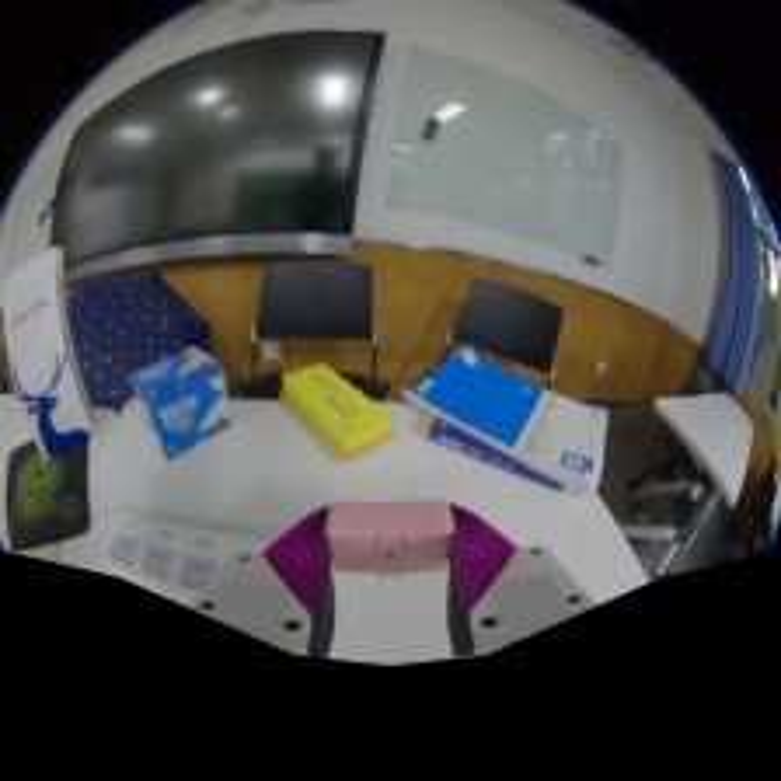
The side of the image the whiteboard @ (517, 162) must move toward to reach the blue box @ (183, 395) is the left.
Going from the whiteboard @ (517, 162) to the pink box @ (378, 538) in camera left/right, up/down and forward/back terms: 632 mm to the left, 1187 mm down and 960 mm back.
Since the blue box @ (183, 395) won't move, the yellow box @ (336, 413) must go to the left in the image to meet it.
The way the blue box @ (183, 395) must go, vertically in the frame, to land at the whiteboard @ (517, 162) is up.
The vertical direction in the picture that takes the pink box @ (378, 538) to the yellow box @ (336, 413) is up.
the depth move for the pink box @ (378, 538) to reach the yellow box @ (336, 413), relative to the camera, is farther
